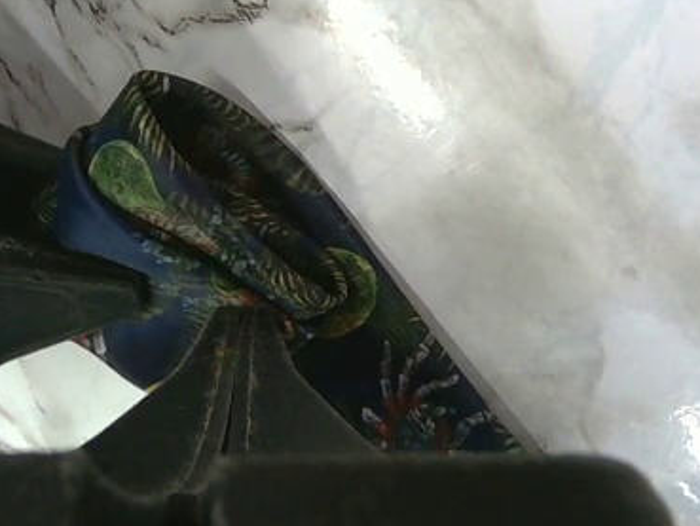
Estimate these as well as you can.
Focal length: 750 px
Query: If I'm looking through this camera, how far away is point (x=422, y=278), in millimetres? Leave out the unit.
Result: 146
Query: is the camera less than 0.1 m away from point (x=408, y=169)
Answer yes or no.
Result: No.
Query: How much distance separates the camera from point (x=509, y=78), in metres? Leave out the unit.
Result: 0.126
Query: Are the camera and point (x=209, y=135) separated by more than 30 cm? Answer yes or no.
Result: No.
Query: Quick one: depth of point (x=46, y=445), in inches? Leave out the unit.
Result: 8.3
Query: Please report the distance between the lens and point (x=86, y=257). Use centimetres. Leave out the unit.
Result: 13.4
